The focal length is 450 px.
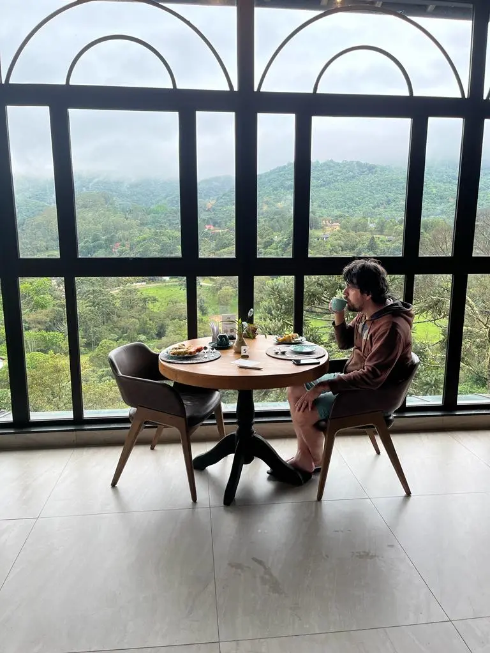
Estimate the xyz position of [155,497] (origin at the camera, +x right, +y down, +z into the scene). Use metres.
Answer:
(-0.50, 0.95, 2.47)

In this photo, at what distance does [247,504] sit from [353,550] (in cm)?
61

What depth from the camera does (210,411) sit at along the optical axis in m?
2.60

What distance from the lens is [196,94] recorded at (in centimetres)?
290

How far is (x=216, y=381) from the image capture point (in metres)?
2.15

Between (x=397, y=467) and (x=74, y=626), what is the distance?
67.7 inches

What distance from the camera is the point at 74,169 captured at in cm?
294

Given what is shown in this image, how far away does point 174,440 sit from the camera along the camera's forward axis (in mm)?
3170

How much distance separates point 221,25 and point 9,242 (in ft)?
6.42

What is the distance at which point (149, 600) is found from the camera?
1770mm

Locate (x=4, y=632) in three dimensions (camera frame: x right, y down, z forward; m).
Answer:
(-0.87, 1.11, 1.62)

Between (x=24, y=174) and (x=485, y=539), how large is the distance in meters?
3.37

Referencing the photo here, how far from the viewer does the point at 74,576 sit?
1890 mm

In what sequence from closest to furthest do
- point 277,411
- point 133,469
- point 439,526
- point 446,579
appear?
point 446,579 < point 439,526 < point 133,469 < point 277,411

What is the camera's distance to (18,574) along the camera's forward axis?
1.90 m

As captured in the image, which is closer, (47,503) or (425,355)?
(47,503)

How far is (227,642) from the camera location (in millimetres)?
1588

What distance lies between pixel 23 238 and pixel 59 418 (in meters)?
1.27

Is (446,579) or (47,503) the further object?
(47,503)

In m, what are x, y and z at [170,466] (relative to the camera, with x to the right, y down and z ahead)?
(-0.47, 0.88, 2.82)

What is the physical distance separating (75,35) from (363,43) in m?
1.84

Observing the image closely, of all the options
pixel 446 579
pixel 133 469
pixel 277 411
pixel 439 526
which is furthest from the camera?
pixel 277 411

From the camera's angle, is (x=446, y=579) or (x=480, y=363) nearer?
(x=446, y=579)
